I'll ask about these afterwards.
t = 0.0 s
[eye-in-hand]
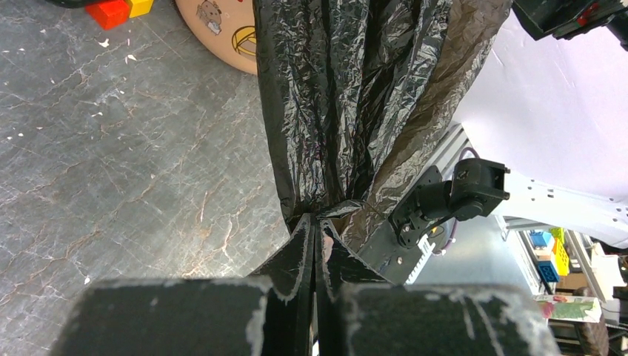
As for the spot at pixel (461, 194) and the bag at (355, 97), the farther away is the spot at pixel (461, 194).
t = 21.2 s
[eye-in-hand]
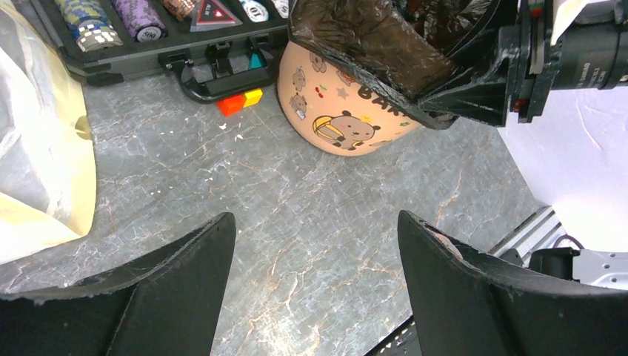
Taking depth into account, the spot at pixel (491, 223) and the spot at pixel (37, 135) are 27.4 inches apart.
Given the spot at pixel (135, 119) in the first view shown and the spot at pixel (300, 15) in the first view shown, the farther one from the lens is the spot at pixel (135, 119) in the first view shown.
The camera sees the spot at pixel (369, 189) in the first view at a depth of 5.7 inches.
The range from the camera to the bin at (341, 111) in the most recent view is 15.1 inches.
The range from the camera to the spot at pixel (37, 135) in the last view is 12.6 inches.
